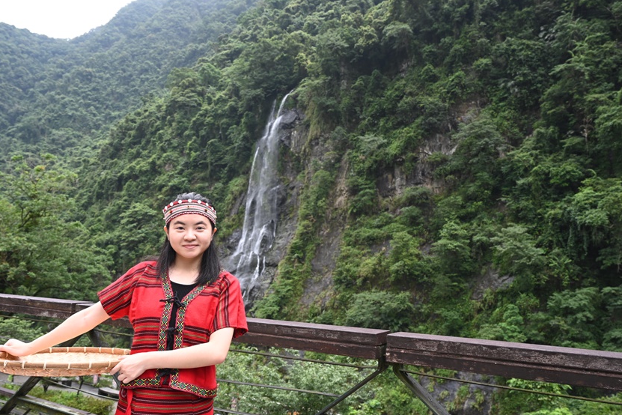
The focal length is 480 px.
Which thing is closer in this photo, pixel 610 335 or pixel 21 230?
pixel 610 335

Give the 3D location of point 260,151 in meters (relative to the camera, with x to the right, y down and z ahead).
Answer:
(-2.23, -2.47, 20.99)

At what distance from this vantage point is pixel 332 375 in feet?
23.6

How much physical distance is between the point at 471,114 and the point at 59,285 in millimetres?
13474

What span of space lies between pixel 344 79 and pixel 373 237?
23.7 ft

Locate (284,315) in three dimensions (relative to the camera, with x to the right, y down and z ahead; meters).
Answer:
(-0.84, 3.41, 14.98)

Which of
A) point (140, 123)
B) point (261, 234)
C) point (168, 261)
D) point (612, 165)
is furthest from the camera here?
point (140, 123)

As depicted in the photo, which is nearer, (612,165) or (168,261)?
(168,261)

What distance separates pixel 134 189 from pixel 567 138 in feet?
68.4

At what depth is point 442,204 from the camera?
13351mm

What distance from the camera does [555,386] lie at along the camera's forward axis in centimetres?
883

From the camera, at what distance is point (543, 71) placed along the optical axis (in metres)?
13.9

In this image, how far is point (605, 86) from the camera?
1184 centimetres

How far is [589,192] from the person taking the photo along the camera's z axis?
34.1ft

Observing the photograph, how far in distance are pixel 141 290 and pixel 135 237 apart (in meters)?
20.9

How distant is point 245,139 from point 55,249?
403 inches

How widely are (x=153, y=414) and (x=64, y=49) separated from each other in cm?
7101

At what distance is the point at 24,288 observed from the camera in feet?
42.4

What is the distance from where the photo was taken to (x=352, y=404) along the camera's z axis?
25.8ft

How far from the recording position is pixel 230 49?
32028 mm

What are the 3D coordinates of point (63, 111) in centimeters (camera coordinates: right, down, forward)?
(-2258, -879, 4254)

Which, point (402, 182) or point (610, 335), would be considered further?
point (402, 182)

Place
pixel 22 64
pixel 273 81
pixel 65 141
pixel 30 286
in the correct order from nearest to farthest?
pixel 30 286 < pixel 273 81 < pixel 65 141 < pixel 22 64
